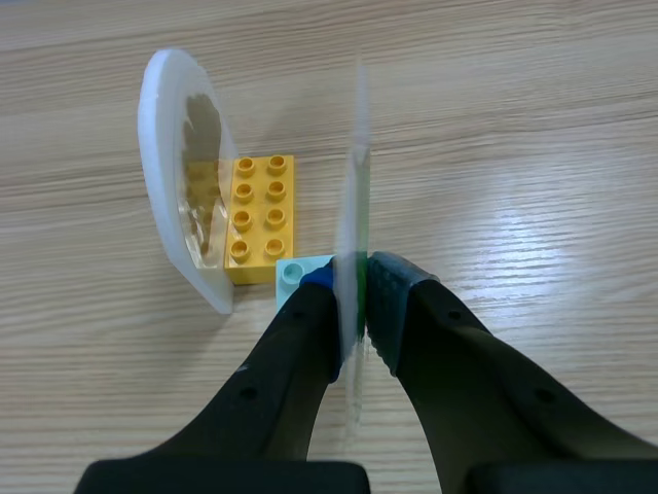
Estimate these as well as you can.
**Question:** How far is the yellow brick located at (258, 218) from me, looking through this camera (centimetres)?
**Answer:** 19.3 cm

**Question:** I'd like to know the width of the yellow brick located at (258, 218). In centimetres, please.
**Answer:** 3.0 cm

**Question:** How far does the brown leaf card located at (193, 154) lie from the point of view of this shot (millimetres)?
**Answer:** 148 mm

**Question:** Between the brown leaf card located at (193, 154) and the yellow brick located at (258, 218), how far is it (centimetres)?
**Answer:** 5.2 cm

